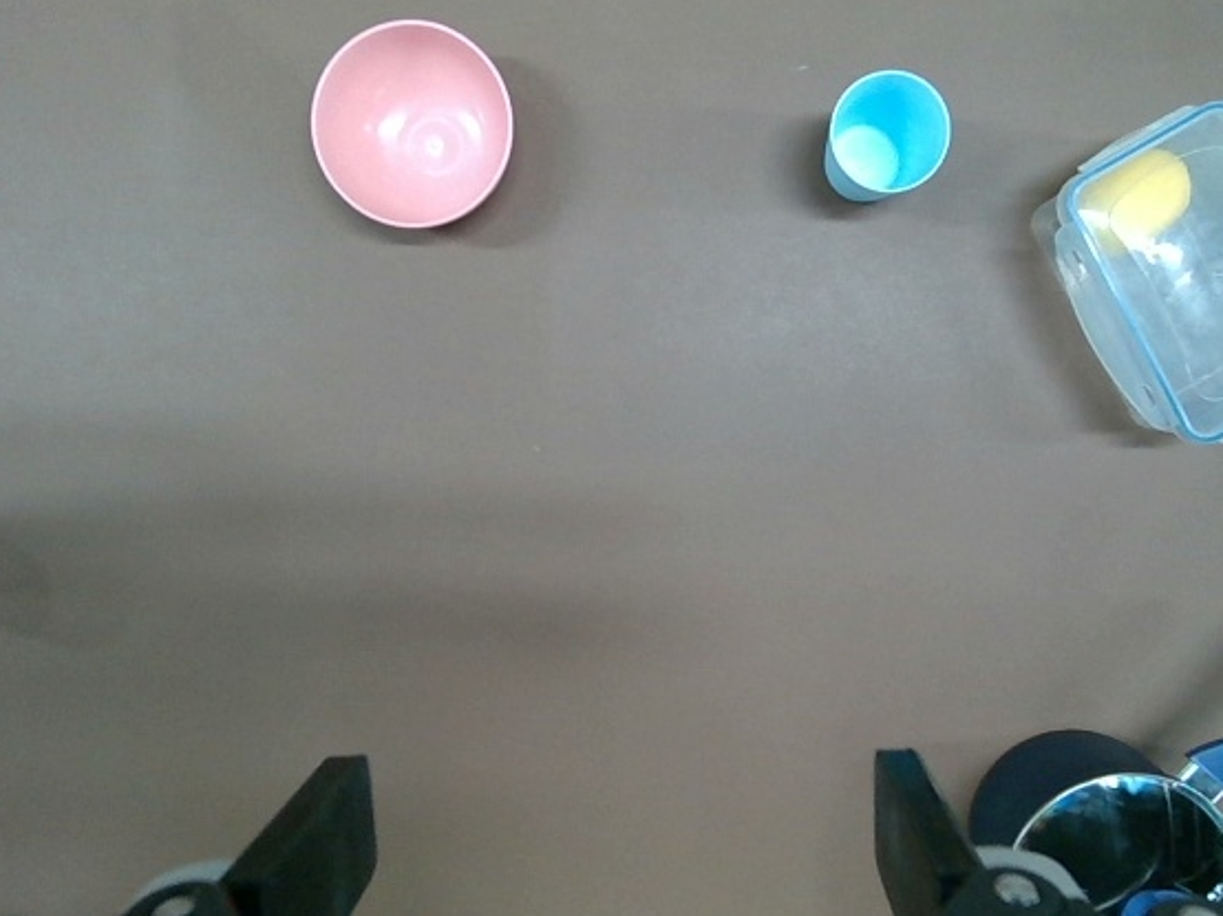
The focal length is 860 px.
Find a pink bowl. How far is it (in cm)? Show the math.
Location: (409, 115)
Edges: (412, 20), (412, 226)
Span in the image = 226 - 20 = 206 px
True span ~ 13.3 cm
Depth = focal length * true span / span in the image = 860 * 13.3 / 206 = 55.5 cm
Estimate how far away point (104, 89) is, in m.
0.606
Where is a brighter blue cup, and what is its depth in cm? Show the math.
Location: (890, 126)
Edges: (888, 71), (888, 195)
Span in the image = 195 - 71 = 124 px
True span ~ 8.4 cm
Depth = focal length * true span / span in the image = 860 * 8.4 / 124 = 58.3 cm
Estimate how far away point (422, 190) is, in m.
0.600
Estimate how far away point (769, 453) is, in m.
0.635
